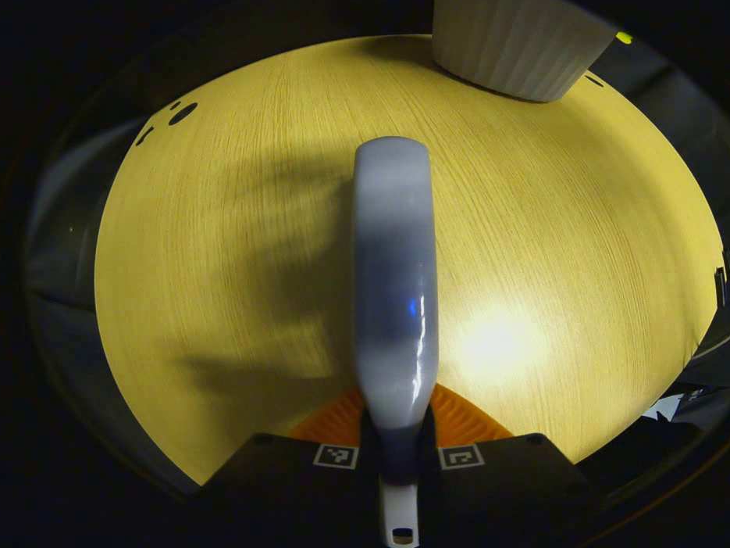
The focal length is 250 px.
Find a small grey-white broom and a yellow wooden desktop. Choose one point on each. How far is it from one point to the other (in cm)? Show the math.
Small grey-white broom: at (396, 282), depth: about 11.0 cm
Yellow wooden desktop: at (564, 220), depth: about 17.3 cm
Difference across the image: about 15.0 cm
Depth difference = 17.3 - 11.0 = 6.3 cm
Distance = sqrt(difference across the image^2 + depth difference^2) = sqrt(15.0^2 + 6.3^2) = 16.3 cm
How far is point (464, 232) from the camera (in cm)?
16.7
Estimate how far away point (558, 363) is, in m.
0.155
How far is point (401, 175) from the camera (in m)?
0.122
